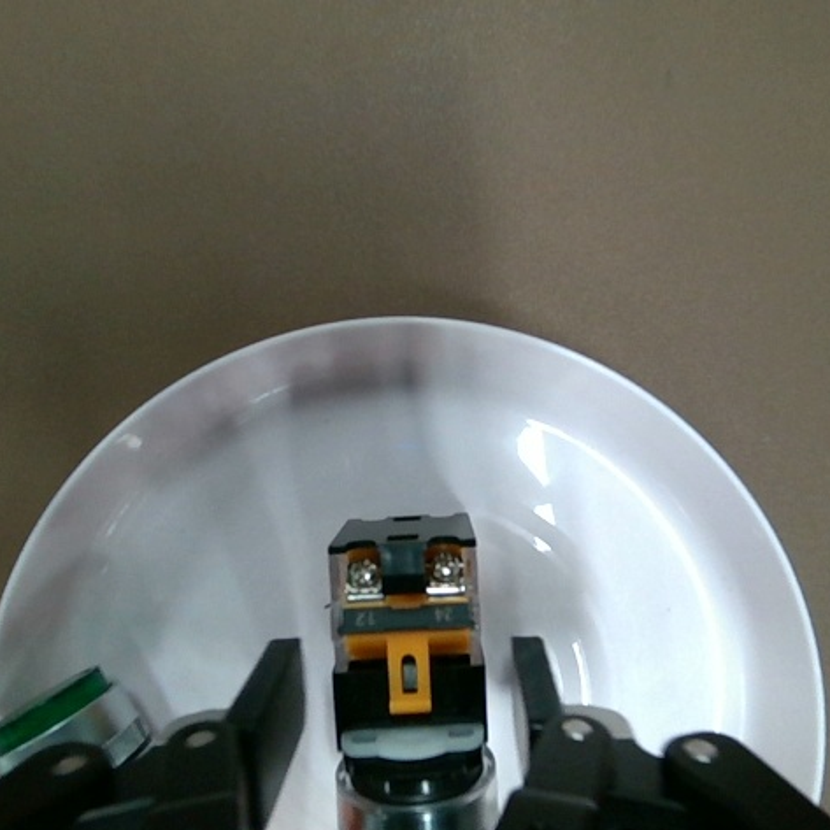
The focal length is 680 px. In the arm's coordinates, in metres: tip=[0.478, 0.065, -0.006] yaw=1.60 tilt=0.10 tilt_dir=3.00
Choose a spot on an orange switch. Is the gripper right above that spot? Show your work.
Orange switch: pixel (404, 641)
Going straight down, the gripper lands at: (405, 671)
Offset right in the picture ≈ 0.002 m
Offset up in the picture ≈ 0.020 m
Picture right, in the arm's axes = (cos(yaw), sin(yaw)) = (cos(1.60), sin(1.60)) = (-0.029, 1.000)
Picture up, in the arm's axes = (-sin(yaw), cos(yaw)) = (-1.000, -0.029)
Move = offset right × picture right + offset up × picture up = 0.002 × (-0.029, 1.000) + 0.020 × (-1.000, -0.029) = (-0.020, 0.001) m
Target = tip + move = (0.478, 0.065) + (-0.020, 0.001) = (0.458, 0.066) m
Length of the move = √((-0.020)² + 0.001²) = 0.02002 m
Lined up (within 0.02 m)? 0.02002 ≥ 0.02, so no
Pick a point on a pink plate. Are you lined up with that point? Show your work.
Pink plate: pixel (676, 527)
Going straight down, the gripper lands at: (405, 671)
Offset right in the picture ≈ 0.064 m
Offset up in the picture ≈ 0.035 m
Picture right, in the arm's axes = (cos(yaw), sin(yaw)) = (cos(1.60), sin(1.60)) = (-0.029, 1.000)
Picture up, in the arm's axes = (-sin(yaw), cos(yaw)) = (-1.000, -0.029)
Move = offset right × picture right + offset up × picture up = 0.064 × (-0.029, 1.000) + 0.035 × (-1.000, -0.029) = (-0.037, 0.063) m
Target = tip + move = (0.478, 0.065) + (-0.037, 0.063) = (0.441, 0.128) m
Length of the move = √((-0.037)² + 0.063²) = 0.073 m
Lined up (within 0.02 m)? 0.073 ≥ 0.02, so no
